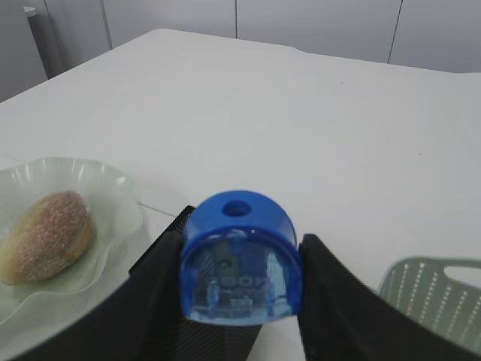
Operator: For this photo, is the bread @ column 50, row 236 or the blue pencil sharpener @ column 241, row 265 closer to the camera?
Robot: the blue pencil sharpener
Operator: From this photo, how wide is the blue pencil sharpener @ column 241, row 265?
Robot: 3.3 centimetres
Operator: Give an estimate of the distance between the blue pencil sharpener @ column 241, row 265 and the bread @ column 50, row 236.
Robot: 30.9 centimetres
